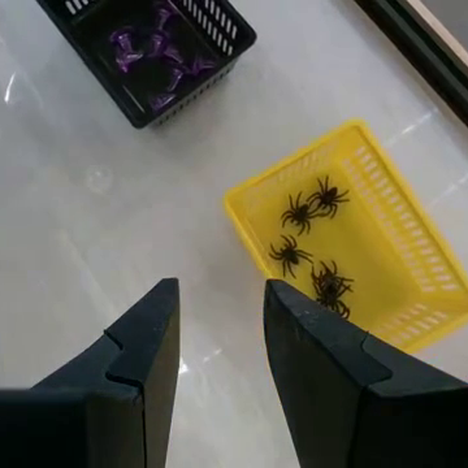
- What vertical offset, in the gripper frame, lies between the black basket at (x=212, y=34) and the gripper's approach axis? Report lengths in centimetres. A rough figure will do. Tell me briefly.
- 9 cm up in the tool frame.
- With 10 cm more along my pointing direction, would I still be short of the black basket at (x=212, y=34)? Write 1 for yes and 0 for no.
- 1
- Estimate how far the yellow basket at (x=411, y=300) sits to the left or right of the gripper tips. Report lengths in centimetres. A rough figure will do. Tell me briefly.
- 16 cm to the right, approximately.
- Is the yellow basket at (x=411, y=300) still farther away than 9 cm along the line the tool tip is pointing? Write 1 for yes and 0 for no.
- 1
